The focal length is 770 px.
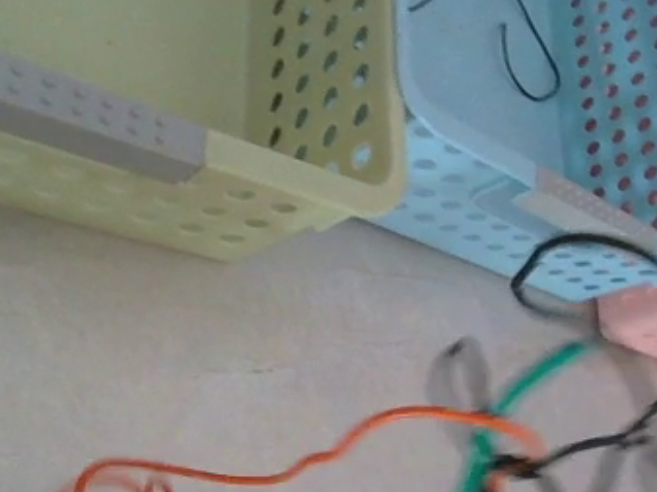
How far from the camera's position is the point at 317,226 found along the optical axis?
0.803 ft

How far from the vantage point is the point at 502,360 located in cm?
35.2

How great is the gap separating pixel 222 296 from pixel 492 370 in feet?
0.46

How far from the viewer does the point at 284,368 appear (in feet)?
0.91

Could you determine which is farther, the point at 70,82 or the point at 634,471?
the point at 634,471

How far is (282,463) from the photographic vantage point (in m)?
0.26

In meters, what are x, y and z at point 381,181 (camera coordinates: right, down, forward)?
(0.016, -0.018, 0.222)

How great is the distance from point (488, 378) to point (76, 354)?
0.611 feet

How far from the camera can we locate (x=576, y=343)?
0.39 metres

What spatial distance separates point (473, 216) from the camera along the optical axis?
0.31 meters

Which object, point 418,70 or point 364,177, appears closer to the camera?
point 364,177

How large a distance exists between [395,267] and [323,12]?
10.9 cm

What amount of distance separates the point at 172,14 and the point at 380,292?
13.4cm

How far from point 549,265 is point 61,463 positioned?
0.755 ft

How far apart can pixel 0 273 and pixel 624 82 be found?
33.8cm

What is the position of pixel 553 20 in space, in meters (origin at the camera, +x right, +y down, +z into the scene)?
(0.140, -0.139, 0.478)

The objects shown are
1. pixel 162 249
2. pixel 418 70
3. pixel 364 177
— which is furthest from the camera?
pixel 418 70

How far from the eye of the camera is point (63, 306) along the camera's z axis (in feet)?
0.78

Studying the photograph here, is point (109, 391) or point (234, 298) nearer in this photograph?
point (109, 391)

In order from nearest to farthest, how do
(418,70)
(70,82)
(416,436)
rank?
(70,82), (416,436), (418,70)

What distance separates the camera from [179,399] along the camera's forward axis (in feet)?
0.82

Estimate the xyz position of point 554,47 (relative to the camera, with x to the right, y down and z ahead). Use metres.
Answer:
(0.139, -0.121, 0.471)

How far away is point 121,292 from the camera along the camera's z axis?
25.1 centimetres
